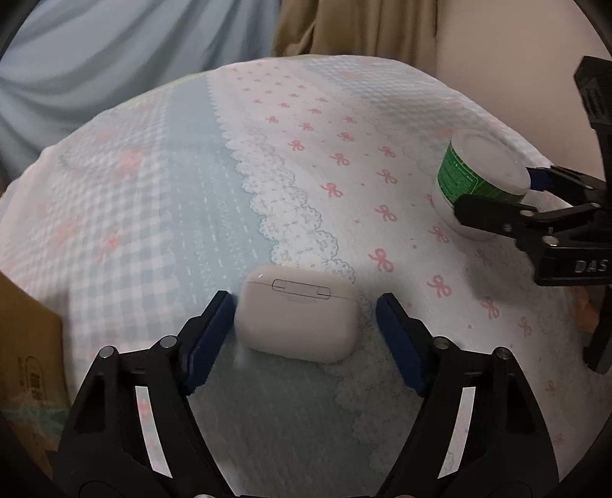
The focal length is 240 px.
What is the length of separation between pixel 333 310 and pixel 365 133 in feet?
0.539

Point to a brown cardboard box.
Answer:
(27,345)

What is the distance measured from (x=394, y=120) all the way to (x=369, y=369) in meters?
0.228

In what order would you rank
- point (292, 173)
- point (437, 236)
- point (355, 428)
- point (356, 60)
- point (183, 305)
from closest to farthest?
point (355, 428)
point (183, 305)
point (437, 236)
point (292, 173)
point (356, 60)

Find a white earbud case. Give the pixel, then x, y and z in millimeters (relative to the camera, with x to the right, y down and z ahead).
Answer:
(297, 314), at (-3, 30, 90)

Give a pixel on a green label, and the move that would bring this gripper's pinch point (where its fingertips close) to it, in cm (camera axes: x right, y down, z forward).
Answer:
[482, 184], offset (10.4, -6.6, -2.3)

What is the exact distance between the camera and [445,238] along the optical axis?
0.413 ft

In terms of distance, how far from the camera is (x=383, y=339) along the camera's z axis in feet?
0.313

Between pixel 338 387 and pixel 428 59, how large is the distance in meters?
0.790

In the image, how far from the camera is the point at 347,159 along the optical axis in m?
0.167

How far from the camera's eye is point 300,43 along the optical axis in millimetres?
451

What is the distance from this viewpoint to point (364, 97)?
248 mm

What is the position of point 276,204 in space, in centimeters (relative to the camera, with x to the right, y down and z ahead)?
(-1.7, -2.0, 14.0)

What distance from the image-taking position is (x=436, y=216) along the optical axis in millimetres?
137

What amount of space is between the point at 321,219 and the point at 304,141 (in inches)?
3.32

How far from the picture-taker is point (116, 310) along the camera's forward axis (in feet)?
0.312

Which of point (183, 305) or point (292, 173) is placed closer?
point (183, 305)

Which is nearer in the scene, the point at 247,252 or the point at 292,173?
the point at 247,252

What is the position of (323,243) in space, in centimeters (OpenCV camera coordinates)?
(0.9, 0.3, 12.3)

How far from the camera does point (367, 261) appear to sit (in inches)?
4.59
